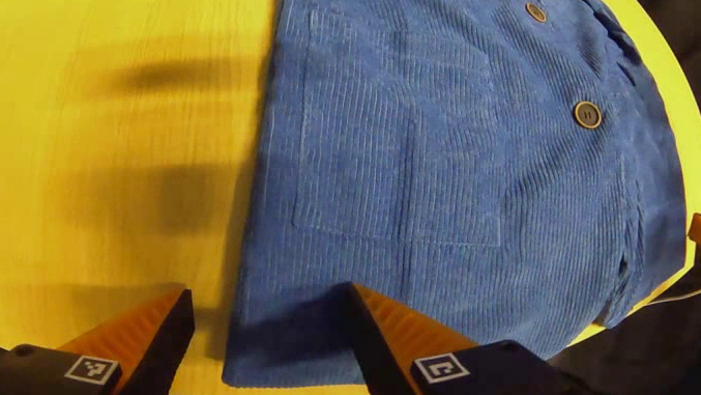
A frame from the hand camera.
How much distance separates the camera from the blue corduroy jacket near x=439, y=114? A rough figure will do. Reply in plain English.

Somewhere near 17 cm.

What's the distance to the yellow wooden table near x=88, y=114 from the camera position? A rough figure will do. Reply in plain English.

Maybe 15 cm.

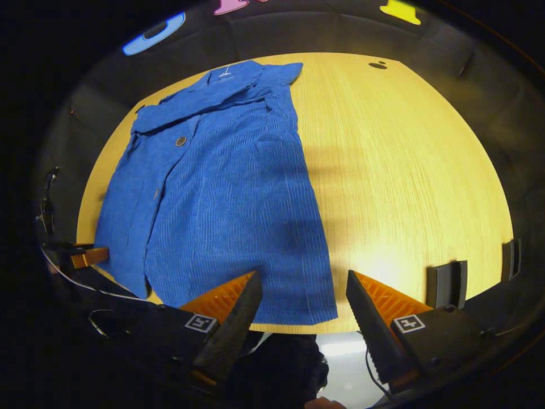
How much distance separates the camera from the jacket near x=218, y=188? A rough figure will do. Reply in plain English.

Somewhere near 22 cm.

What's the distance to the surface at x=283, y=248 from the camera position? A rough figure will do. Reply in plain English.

Maybe 18 cm.

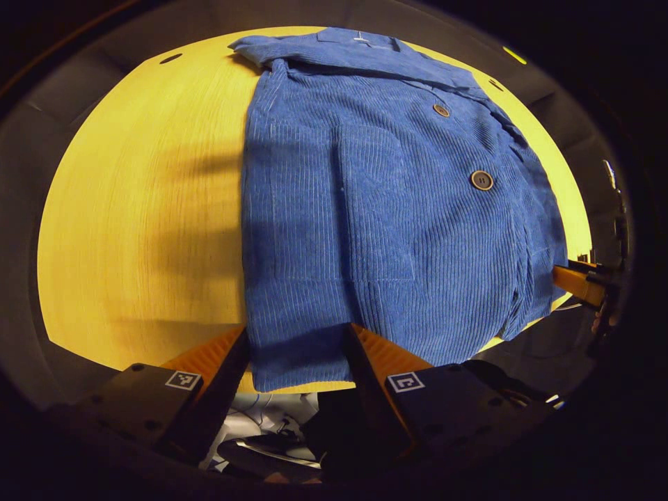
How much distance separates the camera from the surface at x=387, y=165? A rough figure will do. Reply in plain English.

Somewhere near 16 cm.

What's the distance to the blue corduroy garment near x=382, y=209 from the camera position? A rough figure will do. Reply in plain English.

Maybe 15 cm.

